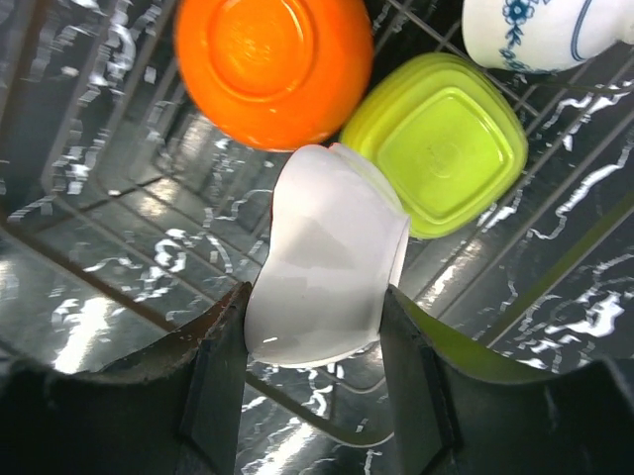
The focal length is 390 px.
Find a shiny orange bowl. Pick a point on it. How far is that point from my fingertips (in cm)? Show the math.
Where the fingertips would meet: at (316, 292), depth ≈ 14.9 cm
Shiny orange bowl: at (275, 69), depth ≈ 19.5 cm
Ahead = object depth - fingertip depth = 19.5 - 14.9 = 4.6 cm
Right of the fingertips ≈ -2.1 cm
Down from the fingertips ≈ -10.6 cm
Straight-line distance = sqrt(ahead^2 + right^2 + down^2) = sqrt(4.6^2 + (-2.1)^2 + (-10.6)^2) = 11.7 cm
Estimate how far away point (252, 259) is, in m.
0.31
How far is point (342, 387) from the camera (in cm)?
34.9
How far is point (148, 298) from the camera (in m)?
0.33
